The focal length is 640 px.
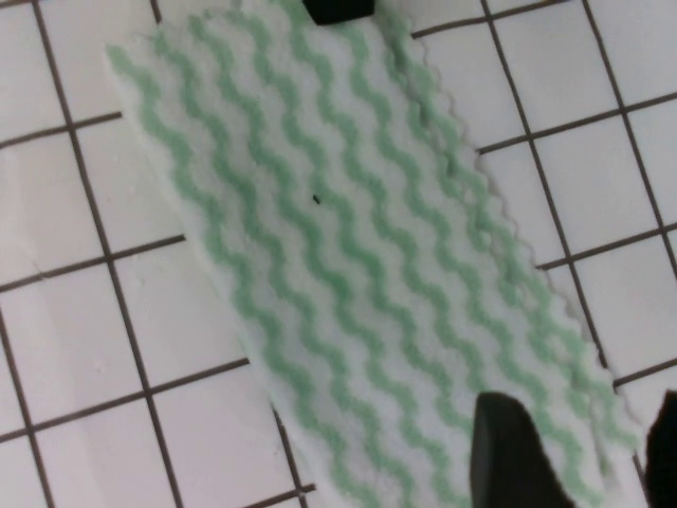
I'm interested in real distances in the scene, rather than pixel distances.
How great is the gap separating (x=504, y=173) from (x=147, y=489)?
16.9 centimetres

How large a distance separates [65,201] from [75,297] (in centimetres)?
3.3

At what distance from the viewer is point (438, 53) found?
0.795 feet

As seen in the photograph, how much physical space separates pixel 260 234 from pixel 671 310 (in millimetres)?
157

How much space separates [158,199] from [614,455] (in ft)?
0.619

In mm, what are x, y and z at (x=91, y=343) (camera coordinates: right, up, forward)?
(-83, -26, 218)

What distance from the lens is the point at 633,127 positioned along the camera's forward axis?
0.249m

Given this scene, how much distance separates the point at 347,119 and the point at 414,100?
0.088 ft

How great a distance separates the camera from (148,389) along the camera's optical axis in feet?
0.721

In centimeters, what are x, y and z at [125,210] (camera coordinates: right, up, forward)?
(-7.3, 2.0, 22.3)

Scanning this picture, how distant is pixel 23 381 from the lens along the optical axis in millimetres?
215

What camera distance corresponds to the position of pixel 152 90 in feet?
0.744

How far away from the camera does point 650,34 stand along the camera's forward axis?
0.253 m

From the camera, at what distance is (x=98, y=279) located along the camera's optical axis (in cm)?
22.0

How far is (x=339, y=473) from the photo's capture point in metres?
0.223

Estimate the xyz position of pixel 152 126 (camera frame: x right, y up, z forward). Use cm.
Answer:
(-6.4, 4.9, 22.5)

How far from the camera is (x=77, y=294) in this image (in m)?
0.219

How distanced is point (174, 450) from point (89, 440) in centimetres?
2.8
